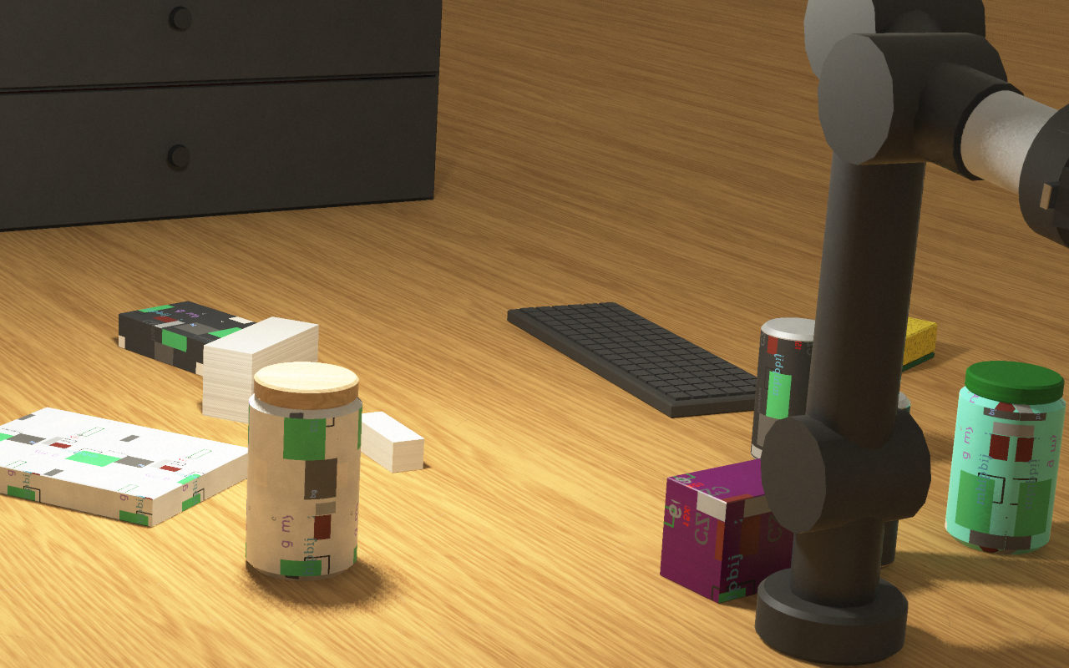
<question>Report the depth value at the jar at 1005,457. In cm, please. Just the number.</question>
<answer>171</answer>
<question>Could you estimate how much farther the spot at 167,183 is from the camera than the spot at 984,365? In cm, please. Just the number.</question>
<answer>96</answer>
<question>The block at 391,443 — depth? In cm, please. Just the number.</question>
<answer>184</answer>
